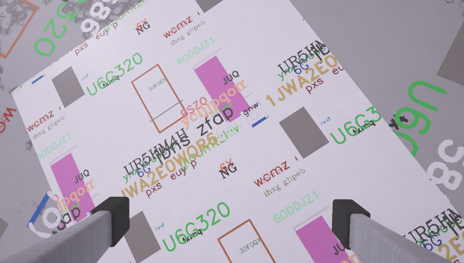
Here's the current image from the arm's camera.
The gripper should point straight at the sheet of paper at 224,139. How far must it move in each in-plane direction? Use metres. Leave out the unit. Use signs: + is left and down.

0.004, -0.027

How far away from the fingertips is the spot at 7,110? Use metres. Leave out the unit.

0.206

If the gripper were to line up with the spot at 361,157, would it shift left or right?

right

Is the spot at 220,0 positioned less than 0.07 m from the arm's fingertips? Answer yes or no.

no

